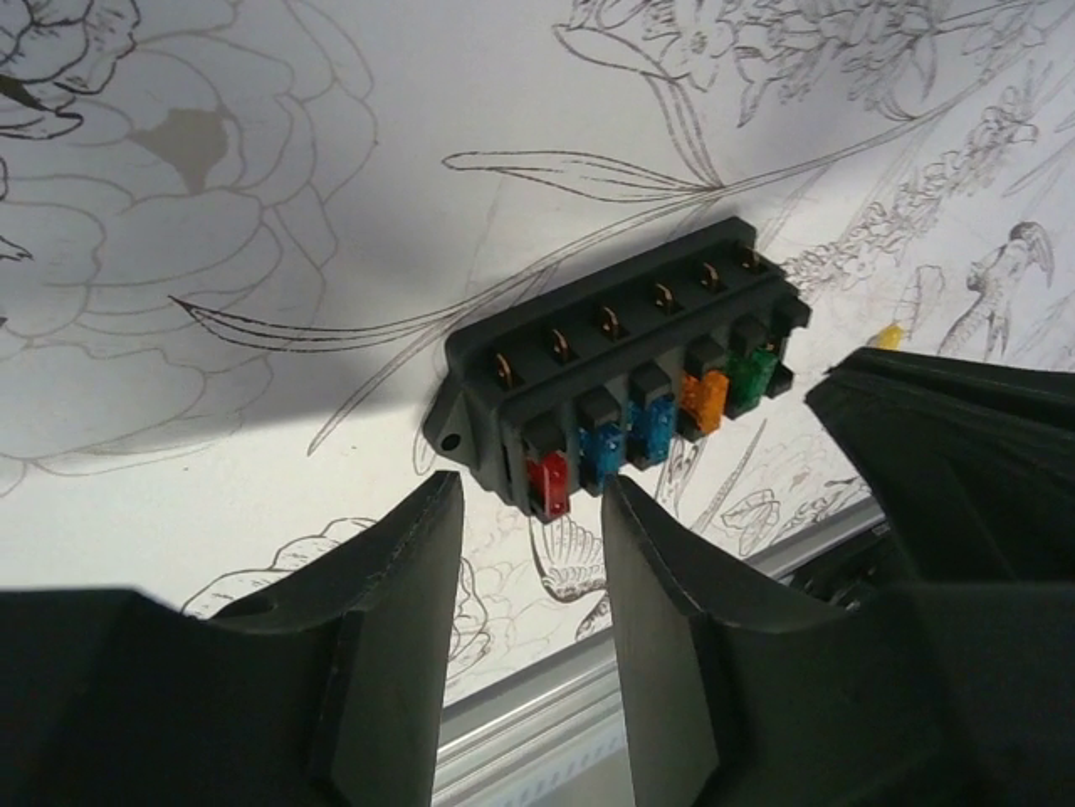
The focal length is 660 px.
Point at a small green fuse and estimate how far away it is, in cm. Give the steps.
Pixel: (748, 370)
Edge pixels: (732, 407), (758, 350)
Apparent span = sqrt((758 - 732)^2 + (407 - 350)^2) = 63 px
True span: about 1.7 cm
Depth = focal length * true span / apparent span = 660 * 1.7 / 63 = 17.8 cm
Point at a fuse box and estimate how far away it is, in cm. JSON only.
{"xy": [576, 382], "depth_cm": 15.1}
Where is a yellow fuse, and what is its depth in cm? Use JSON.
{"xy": [702, 395], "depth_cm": 16.8}
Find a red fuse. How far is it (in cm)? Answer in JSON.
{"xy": [546, 474], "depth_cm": 15.2}
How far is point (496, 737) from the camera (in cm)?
31.4
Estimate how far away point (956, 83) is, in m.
0.206
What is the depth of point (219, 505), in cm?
14.7
